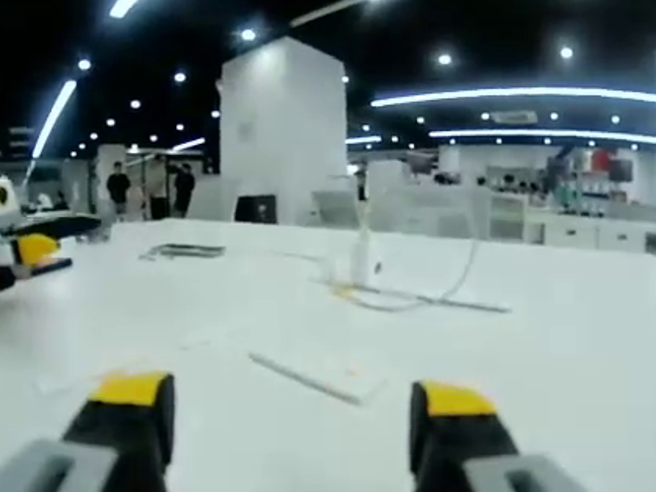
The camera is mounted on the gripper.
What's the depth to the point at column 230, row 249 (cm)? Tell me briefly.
Approximately 76.3 centimetres.
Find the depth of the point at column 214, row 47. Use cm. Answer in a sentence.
The point at column 214, row 47 sits about 328.9 centimetres away.
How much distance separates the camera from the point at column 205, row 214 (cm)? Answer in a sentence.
That's 199.1 centimetres.
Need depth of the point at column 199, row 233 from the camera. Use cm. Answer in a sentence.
The point at column 199, row 233 sits about 103.0 centimetres away.
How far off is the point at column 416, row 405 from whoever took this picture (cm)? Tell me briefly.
9.9 centimetres.
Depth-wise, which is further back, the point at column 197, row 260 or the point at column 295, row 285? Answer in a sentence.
My answer is the point at column 197, row 260.
